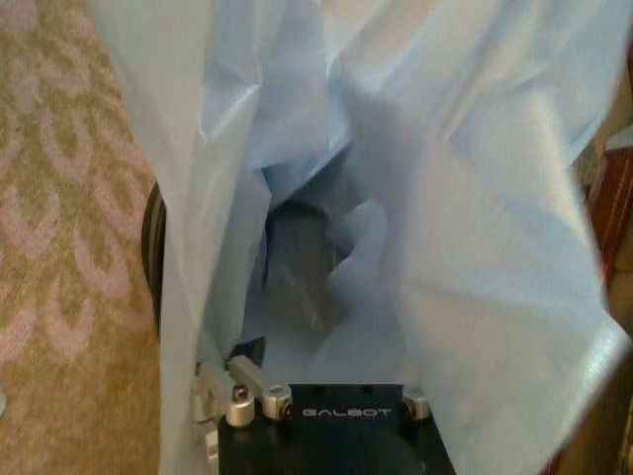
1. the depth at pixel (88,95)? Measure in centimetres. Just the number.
36.8
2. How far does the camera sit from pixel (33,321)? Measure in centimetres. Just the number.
35.1
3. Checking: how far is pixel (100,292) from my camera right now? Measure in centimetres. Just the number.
38.0
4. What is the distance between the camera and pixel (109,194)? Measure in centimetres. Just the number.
38.2
